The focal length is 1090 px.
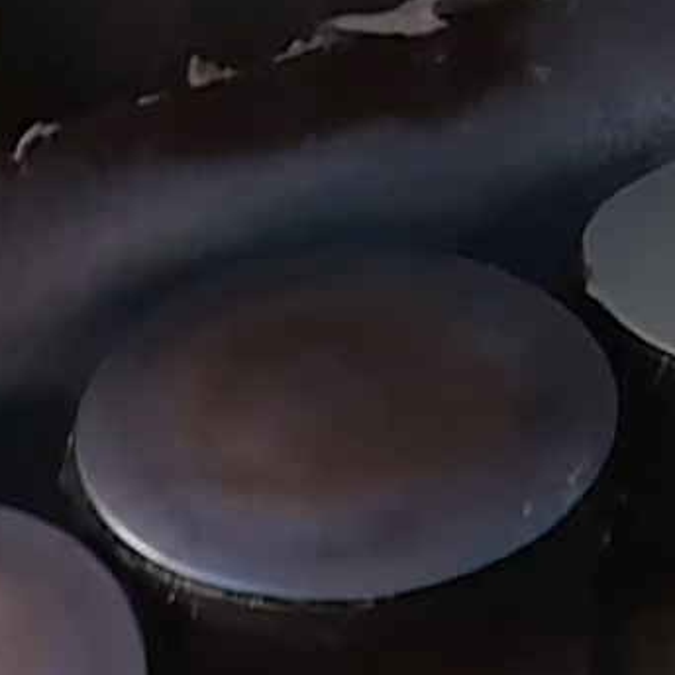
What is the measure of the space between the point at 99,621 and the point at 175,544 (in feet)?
0.230

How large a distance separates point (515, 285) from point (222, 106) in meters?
0.310

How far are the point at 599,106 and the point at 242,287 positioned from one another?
42.9 centimetres

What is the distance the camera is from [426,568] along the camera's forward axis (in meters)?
0.664

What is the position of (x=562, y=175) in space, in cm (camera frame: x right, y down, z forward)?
(21.9, -15.8, 112.3)

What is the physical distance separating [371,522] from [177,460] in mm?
147

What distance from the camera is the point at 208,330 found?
33.70 inches

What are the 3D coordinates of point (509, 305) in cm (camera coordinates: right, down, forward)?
(13.0, -2.3, 85.9)

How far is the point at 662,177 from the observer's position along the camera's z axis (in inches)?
40.81

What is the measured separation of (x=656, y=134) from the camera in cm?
113.2

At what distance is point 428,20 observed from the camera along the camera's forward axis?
39.29 inches

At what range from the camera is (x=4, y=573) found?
68.0 centimetres

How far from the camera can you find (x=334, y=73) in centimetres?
103.1

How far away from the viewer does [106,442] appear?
2.478 ft

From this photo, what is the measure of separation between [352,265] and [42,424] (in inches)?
12.68

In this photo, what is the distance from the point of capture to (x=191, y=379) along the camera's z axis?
31.55 inches

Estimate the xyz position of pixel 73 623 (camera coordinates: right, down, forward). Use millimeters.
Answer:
(-162, 175, 649)
